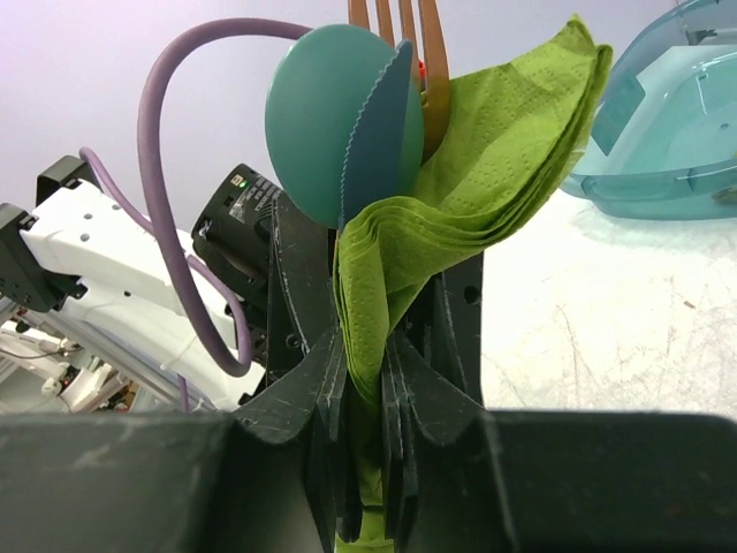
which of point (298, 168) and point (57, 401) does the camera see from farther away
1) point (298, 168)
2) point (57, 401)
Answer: 2
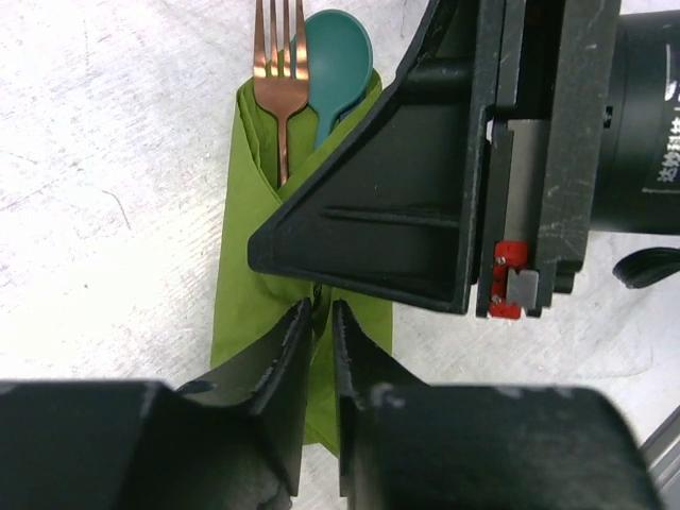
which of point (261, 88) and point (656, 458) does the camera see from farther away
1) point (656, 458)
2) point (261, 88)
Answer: 1
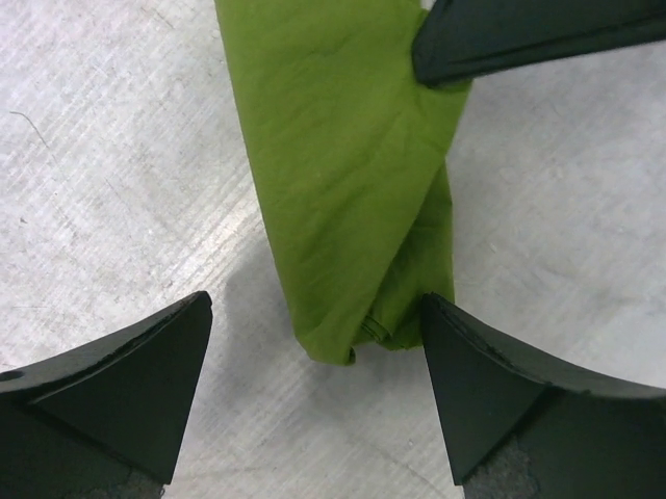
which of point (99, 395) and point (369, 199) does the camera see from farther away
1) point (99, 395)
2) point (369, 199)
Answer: 2
